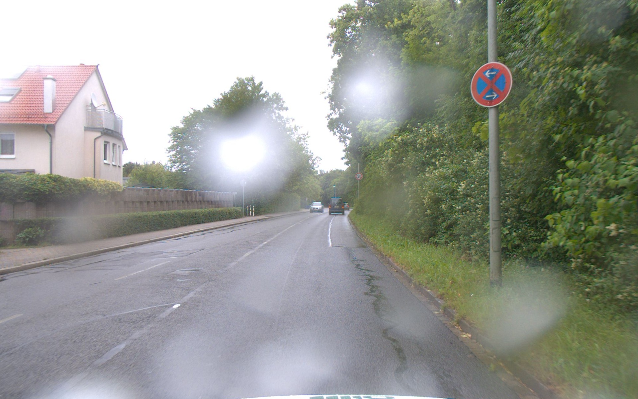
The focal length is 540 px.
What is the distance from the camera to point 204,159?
57.1m

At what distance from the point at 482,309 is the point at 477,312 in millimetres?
82

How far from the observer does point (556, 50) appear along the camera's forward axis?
7298mm

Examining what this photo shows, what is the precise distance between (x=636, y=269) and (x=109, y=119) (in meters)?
38.0

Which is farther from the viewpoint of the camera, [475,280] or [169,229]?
[169,229]

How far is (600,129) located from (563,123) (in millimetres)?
641

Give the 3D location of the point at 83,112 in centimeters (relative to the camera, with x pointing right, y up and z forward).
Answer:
(-1506, 497, 3358)

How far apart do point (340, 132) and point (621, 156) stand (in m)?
28.2

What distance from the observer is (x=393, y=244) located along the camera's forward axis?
1458 centimetres

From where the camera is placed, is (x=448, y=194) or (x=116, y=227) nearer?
(x=448, y=194)

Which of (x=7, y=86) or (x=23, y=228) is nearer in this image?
(x=23, y=228)

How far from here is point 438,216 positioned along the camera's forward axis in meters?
14.2

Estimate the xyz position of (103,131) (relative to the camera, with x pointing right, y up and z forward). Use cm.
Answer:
(-1393, 390, 3387)

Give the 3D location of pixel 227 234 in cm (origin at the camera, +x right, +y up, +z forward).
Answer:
(-413, -156, 2284)

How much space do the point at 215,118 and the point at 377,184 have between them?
35733 mm

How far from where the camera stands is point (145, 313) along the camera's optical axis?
699cm

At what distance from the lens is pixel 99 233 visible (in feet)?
67.5

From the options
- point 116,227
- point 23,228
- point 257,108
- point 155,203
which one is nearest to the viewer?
point 23,228

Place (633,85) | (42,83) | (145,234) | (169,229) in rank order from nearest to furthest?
(633,85) < (145,234) < (169,229) < (42,83)

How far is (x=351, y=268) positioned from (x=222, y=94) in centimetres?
4678

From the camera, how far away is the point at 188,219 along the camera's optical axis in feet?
103

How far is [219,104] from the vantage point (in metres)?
63.5

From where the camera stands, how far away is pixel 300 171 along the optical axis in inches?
3008
